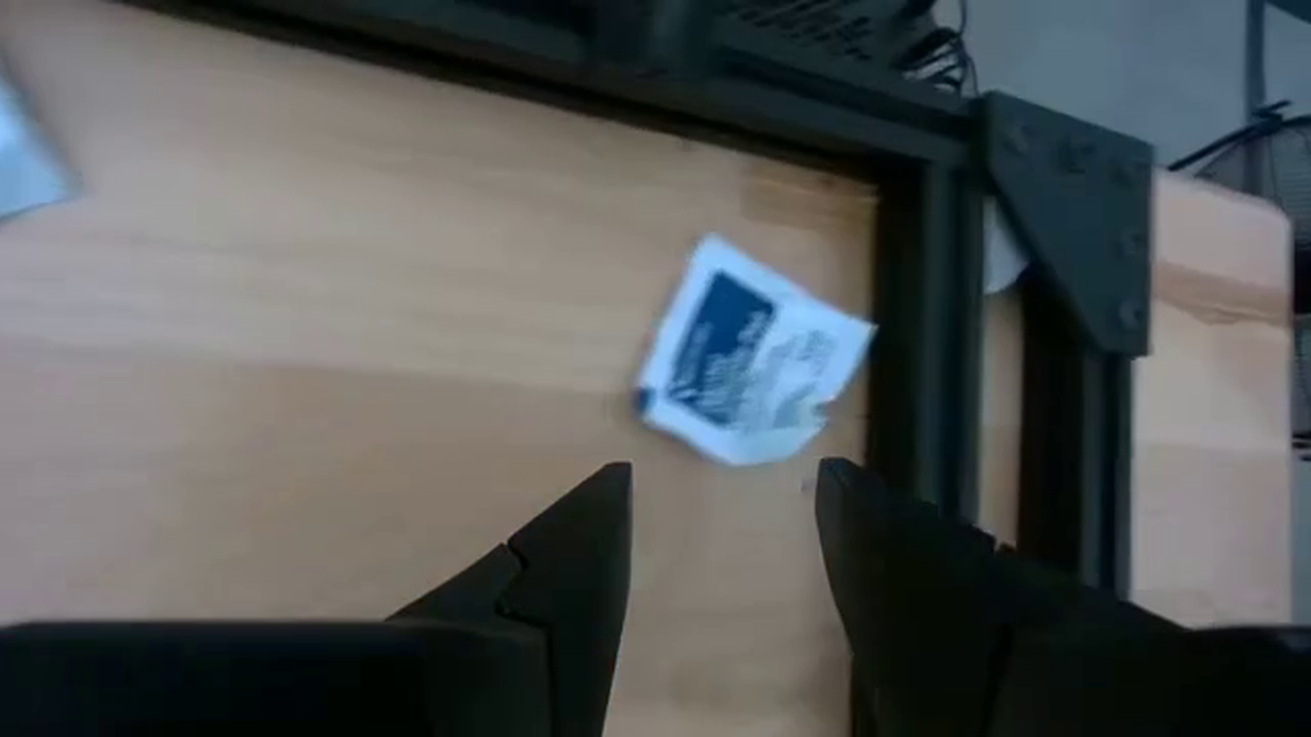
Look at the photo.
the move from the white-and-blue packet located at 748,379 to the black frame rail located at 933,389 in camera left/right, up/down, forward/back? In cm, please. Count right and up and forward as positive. (4.5, -0.3, 0.3)
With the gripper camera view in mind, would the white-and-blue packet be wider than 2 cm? Yes
